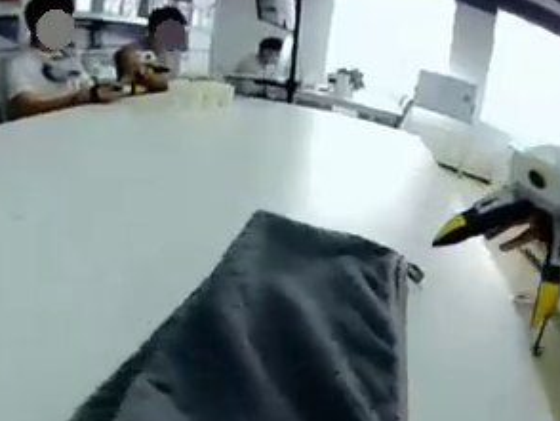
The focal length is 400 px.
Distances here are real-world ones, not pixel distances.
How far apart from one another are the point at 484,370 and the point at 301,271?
194 mm

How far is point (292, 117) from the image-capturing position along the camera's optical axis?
4.734ft

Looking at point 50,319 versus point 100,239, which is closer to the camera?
point 50,319

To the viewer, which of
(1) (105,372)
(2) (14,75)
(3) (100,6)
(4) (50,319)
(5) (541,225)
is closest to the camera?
(1) (105,372)

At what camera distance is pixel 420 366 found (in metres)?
0.301

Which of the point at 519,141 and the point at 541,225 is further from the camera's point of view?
the point at 519,141

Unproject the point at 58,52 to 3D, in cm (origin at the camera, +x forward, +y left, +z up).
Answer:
(150.9, 94.2, 76.1)

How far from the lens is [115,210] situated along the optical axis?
1.535 ft

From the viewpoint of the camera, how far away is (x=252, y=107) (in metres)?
1.536

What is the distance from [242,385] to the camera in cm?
20.2

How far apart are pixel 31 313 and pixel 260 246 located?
0.661 feet

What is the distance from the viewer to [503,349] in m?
0.347

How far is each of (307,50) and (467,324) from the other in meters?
5.788

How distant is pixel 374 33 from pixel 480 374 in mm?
5851

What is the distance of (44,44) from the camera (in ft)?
4.656

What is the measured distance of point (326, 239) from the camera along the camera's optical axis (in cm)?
39.2

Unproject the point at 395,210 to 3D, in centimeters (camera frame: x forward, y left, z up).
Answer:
(66.2, -19.5, 0.5)

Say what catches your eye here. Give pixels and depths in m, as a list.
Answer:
- dark grey towel (273, 364): 0.222 m
